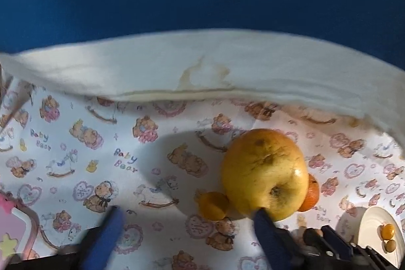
the small orange-yellow fruit near x=214, y=205 width (real)	0.03 metres.
the small orange-yellow fruit near x=214, y=205 depth estimate	0.19 metres.
